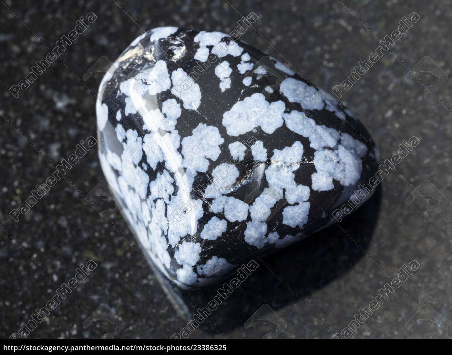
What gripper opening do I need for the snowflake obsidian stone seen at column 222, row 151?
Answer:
2.2cm
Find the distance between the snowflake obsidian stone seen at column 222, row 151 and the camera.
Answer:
5.4cm
